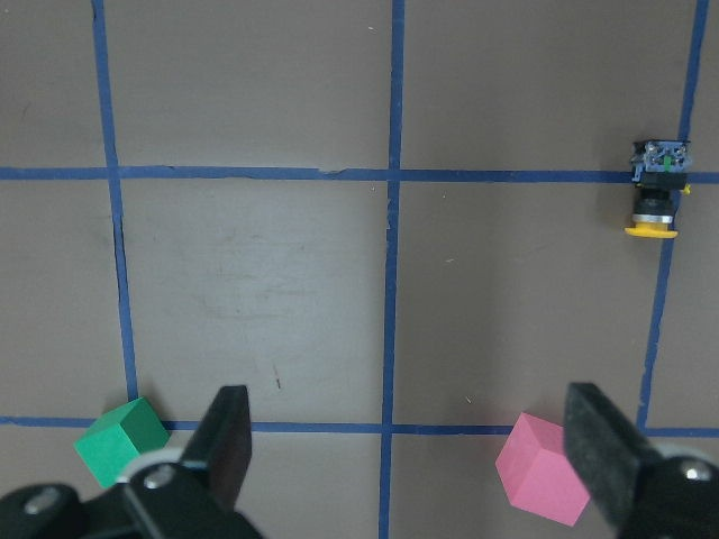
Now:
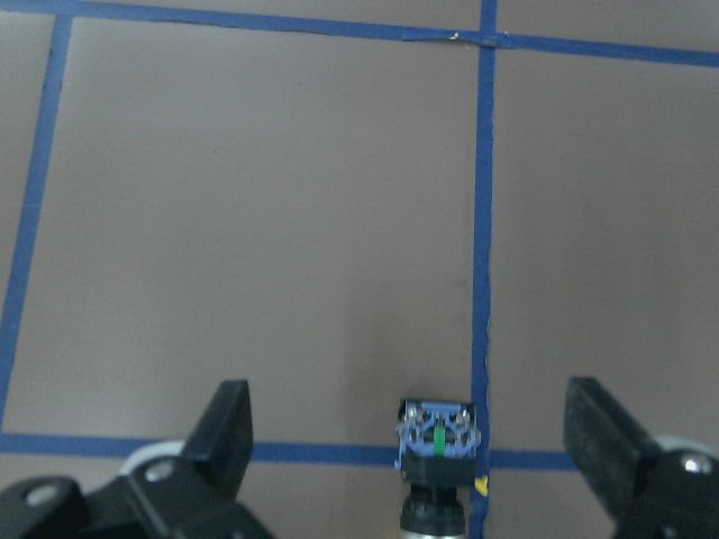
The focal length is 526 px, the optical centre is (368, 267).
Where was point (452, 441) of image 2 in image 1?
[674, 163]
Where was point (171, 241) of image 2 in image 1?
[488, 44]
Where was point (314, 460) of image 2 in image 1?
[578, 180]
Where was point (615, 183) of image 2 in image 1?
out of view
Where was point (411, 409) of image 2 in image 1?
[650, 146]
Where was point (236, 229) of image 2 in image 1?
[531, 32]
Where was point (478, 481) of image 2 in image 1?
[686, 187]
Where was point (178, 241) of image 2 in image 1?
[492, 43]
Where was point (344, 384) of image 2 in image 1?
[598, 134]
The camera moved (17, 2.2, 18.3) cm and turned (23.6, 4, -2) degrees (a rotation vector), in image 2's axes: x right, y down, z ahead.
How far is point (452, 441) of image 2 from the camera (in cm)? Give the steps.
Same point in image 1: (674, 163)
Lens distortion: small
With the camera's turn undone = (674, 163) rotated by (-23.6, -4, 2) degrees = (628, 393)
Disparity in x = 628 - 452 = 176 px
Pixels from centre = 628 - 368 = 260 px
Depth = (focal length * move right - pixels from centre * move ahead) / disparity = (526 * 17 - 260 * 18.3) / 176 = (8942 - 4758) / 176 = 4184 / 176 = 23.8 cm
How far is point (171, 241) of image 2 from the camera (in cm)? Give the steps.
Same point in image 1: (488, 44)
Lens distortion: small
With the camera's turn undone = (488, 44) rotated by (-23.6, -4, 2) degrees = (445, 277)
Disparity in x = 445 - 171 = 274 px
Pixels from centre = 445 - 368 = 77 px
Depth = (focal length * move right - pixels from centre * move ahead) / disparity = (526 * 17 - 77 * 18.3) / 274 = (8942 - 1409.1) / 274 = 7532.9 / 274 = 27.5 cm
